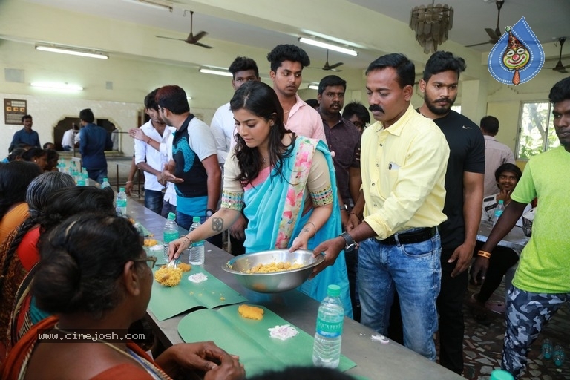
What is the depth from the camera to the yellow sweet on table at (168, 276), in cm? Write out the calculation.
Edges: (154, 275), (182, 275)
Real size across the line of sight ≈ 13.1 cm
Size in pixels = 182 - 154 = 28 px
Focal length ≈ 390 px
Depth = focal length * real size / size in pixels = 390 * 13.1 / 28 = 182.5 cm
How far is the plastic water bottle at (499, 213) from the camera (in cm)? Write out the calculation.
Edges: (503, 200), (492, 225)
Real size across the line of sight ≈ 24.8 cm
Size in pixels = sqrt((503 - 492)^2 + (225 - 200)^2) = 27 px
Depth = focal length * real size / size in pixels = 390 * 24.8 / 27 = 358.2 cm
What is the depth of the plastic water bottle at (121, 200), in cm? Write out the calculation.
Edges: (122, 186), (120, 216)
Real size across the line of sight ≈ 25.8 cm
Size in pixels = sqrt((122 - 120)^2 + (216 - 186)^2) = 30 px
Depth = focal length * real size / size in pixels = 390 * 25.8 / 30 = 335.4 cm
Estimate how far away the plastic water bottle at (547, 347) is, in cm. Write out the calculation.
Edges: (547, 338), (546, 359)
Real size across the line of sight ≈ 14.8 cm
Size in pixels = sqrt((547 - 546)^2 + (359 - 338)^2) = 21 px
Depth = focal length * real size / size in pixels = 390 * 14.8 / 21 = 274.9 cm
